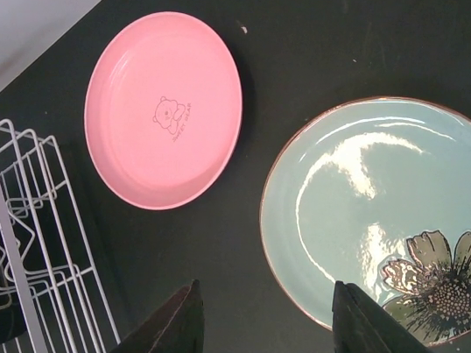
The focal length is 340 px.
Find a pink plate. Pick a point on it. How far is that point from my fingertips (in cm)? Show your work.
Where the fingertips would meet: pixel (268, 301), depth ≈ 9.6 cm
Pink plate: pixel (163, 106), depth ≈ 37.1 cm
Ahead = object depth − fingertip depth = 37.1 − 9.6 = 27.5 cm
Right of the fingertips ≈ -10.6 cm
Down from the fingertips ≈ -11.6 cm
Total distance = √(ahead² + right² + down²) = √(27.5² + (-10.6)² + (-11.6)²) = 31.7 cm
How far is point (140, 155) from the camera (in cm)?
38.5
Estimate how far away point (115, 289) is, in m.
0.408
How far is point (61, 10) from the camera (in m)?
0.406
